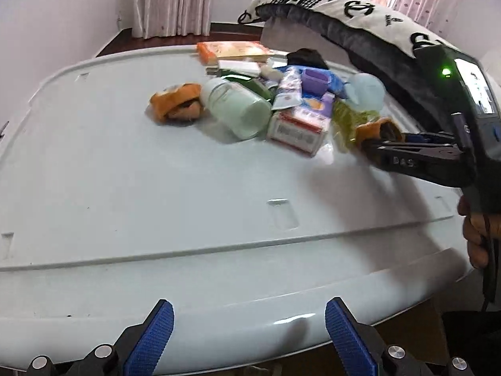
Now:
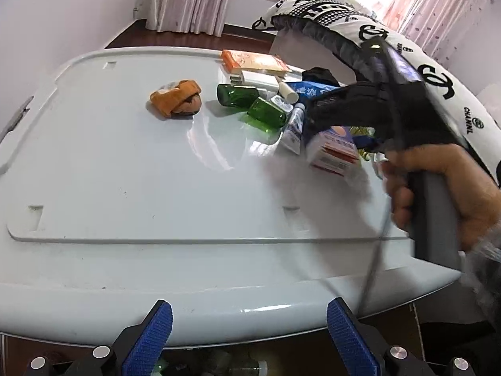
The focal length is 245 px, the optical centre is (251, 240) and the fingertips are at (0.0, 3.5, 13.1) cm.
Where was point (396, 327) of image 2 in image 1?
[416, 322]
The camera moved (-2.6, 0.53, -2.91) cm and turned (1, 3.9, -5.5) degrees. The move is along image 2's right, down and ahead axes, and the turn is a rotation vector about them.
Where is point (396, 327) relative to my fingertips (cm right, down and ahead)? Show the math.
In image 1: (416, 322)
Lens distortion: too large to triangulate
Depth: about 27.8 cm
Right of the camera: about 20.0 cm
Down from the camera: about 11.9 cm
From the fingertips = (right, down, depth) - fingertips = (20.0, 11.9, 27.8) - (0.0, 3.5, 13.1) = (20.0, 8.4, 14.7) cm
Between the fingers? no
